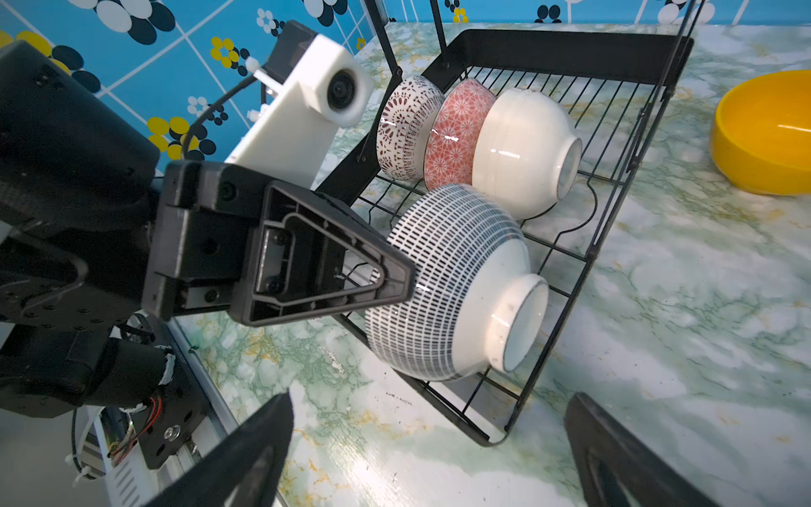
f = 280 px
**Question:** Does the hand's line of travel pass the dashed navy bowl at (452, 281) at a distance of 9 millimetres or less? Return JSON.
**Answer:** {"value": false}

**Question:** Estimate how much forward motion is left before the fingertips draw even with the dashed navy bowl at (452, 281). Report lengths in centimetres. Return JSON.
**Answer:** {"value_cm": 4.8}

